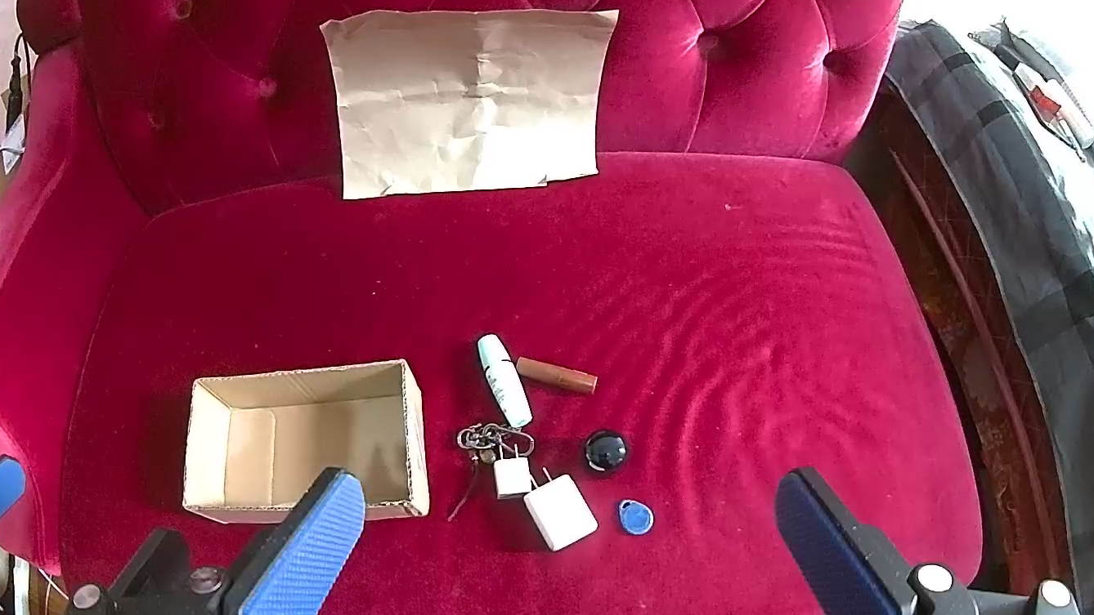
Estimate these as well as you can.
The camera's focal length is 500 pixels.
Which is at a greater distance from the camera, the white-mint tube or the crumpled beige paper?
Options: the crumpled beige paper | the white-mint tube
-> the crumpled beige paper
Looking at this photo, is the red sofa seat or the blue fob farther from where the picture was taken?
Options: the blue fob | the red sofa seat
-> the red sofa seat
Could you work out the distance between the dark round cap at (606, 451) and the larger white charger at (559, 510)?
Options: 1.2 inches | 2.4 inches
-> 2.4 inches
distance camera the small white plug
Options: 25.9 inches | 15.6 inches
-> 15.6 inches
How far is the brown lipstick from me, looking through this camera?
Options: 7.1 inches | 4.5 inches | 11.2 inches | 17.7 inches
-> 17.7 inches
the depth at the dark round cap?
Options: 15.7 inches | 23.7 inches | 10.5 inches
-> 15.7 inches
